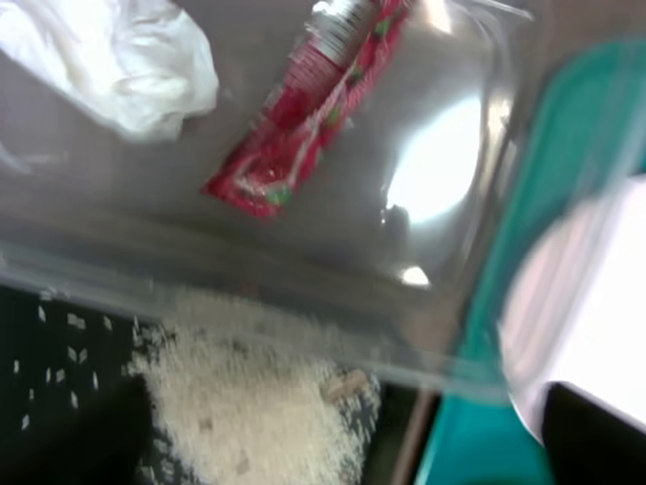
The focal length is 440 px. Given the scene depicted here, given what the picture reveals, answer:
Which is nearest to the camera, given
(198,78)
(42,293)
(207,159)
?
(198,78)

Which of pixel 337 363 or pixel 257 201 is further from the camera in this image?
pixel 337 363

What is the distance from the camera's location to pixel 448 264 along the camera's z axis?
0.253 meters

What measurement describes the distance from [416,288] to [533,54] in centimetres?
14.5

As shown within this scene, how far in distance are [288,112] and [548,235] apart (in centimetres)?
15.3

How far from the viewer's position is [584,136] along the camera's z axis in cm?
23.7

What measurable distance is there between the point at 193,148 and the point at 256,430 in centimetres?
17.8

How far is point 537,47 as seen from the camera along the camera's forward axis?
0.228m

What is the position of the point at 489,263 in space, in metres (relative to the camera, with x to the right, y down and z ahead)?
(0.098, 0.012, 0.251)

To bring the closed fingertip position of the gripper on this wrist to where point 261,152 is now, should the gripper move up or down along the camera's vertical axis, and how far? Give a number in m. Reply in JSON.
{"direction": "up", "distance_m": 0.080}

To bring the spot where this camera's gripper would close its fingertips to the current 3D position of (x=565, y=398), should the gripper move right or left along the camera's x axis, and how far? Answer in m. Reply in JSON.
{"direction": "right", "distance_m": 0.042}

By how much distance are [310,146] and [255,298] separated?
98 millimetres

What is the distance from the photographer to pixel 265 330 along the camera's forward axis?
0.270 m

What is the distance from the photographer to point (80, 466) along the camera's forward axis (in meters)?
0.070

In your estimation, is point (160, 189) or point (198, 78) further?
point (160, 189)

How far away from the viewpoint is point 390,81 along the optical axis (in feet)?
0.781

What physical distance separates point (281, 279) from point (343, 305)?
0.131 feet

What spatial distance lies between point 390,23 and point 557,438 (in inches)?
7.77

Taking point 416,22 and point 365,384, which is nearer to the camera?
point 416,22

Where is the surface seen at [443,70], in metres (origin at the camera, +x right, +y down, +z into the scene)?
(0.066, -0.094, 0.235)

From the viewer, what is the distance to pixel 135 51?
201mm

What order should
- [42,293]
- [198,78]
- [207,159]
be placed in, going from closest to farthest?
[198,78]
[207,159]
[42,293]

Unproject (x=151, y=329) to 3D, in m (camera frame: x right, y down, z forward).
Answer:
(-0.105, 0.053, 0.275)

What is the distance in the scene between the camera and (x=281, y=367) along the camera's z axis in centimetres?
27.3

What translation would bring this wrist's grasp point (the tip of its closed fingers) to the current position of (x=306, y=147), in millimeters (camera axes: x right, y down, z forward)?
(-13, -83, 133)

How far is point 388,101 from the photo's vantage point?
0.789 ft

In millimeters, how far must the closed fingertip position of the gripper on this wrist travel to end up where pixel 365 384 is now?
185
